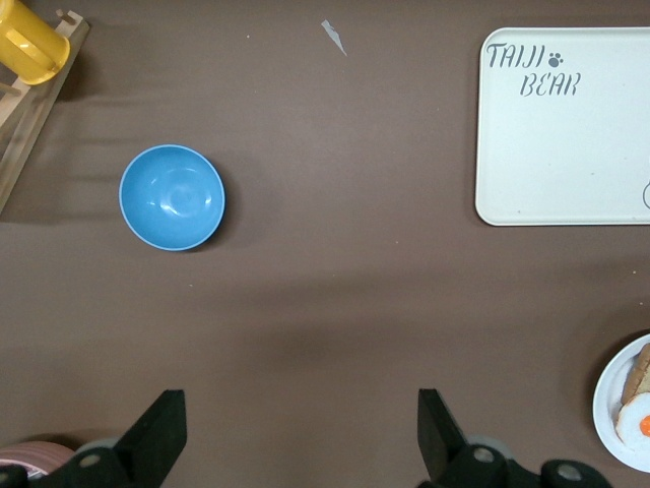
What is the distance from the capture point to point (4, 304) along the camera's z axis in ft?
1.84

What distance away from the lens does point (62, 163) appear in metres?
0.54

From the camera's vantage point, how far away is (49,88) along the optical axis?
491 mm

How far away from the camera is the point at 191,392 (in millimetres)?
582

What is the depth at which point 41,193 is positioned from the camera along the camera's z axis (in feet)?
1.77

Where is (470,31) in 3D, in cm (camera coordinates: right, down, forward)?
(19.2, -29.2, 52.4)

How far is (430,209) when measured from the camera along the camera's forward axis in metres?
0.55

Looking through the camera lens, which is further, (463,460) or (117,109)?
(117,109)

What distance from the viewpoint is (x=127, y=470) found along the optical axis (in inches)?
4.28

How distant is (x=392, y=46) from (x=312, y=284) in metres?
0.34

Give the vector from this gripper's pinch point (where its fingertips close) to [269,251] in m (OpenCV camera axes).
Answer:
(-0.072, -0.058, 0.393)

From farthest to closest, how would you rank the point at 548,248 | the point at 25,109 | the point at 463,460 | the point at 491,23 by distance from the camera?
the point at 548,248, the point at 491,23, the point at 25,109, the point at 463,460

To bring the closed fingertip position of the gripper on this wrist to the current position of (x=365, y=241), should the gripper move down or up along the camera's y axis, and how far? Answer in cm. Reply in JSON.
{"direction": "up", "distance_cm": 7.2}

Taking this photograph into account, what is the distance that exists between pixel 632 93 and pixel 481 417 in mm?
507

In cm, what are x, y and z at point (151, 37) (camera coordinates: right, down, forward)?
(-23.3, -28.0, 51.7)

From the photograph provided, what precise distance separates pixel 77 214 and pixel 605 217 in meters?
0.75

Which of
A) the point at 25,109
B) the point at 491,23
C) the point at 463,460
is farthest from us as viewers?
the point at 491,23

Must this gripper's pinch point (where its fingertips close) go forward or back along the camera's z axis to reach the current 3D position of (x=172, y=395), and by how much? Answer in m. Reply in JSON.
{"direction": "back", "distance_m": 0.021}

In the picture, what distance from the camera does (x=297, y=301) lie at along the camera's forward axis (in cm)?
56.7

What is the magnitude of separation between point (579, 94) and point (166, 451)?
633mm

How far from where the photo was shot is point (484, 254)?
1.847 ft

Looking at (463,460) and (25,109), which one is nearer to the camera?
(463,460)

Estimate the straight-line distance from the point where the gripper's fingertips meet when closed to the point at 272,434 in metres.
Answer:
0.48

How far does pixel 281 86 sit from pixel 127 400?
505 millimetres

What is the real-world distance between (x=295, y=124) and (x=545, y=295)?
1.429ft

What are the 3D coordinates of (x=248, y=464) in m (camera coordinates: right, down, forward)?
(-0.122, 0.329, 0.597)
